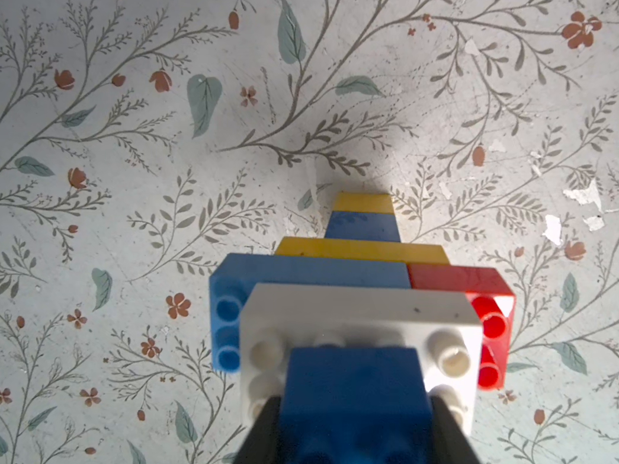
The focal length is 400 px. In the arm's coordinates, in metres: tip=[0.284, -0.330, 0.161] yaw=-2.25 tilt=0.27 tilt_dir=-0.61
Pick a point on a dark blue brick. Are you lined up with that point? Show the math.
Dark blue brick: pixel (355, 419)
Where the gripper would land: (350, 416)
Error right in the image: about 0.001 m
Error up in the image: about 0.013 m
Image right, in the arm's axes = (cos(yaw), sin(yaw)) = (cos(-2.25), sin(-2.25)) = (-0.628, -0.778)
Image up, in the arm's axes = (-sin(yaw), cos(yaw)) = (0.778, -0.628)
Move = error right * image right + error up * image up = 0.001 * (-0.628, -0.778) + 0.013 * (0.778, -0.628) = (0.009, -0.009) m
Goal = tip + move = (0.284, -0.330) + (0.009, -0.009) = (0.293, -0.339) m
Length of the move = sqrt(0.009^2 + (-0.009)^2) = 0.013 m
Lined up (within 0.02 m)? 0.013 < 0.02, so yes
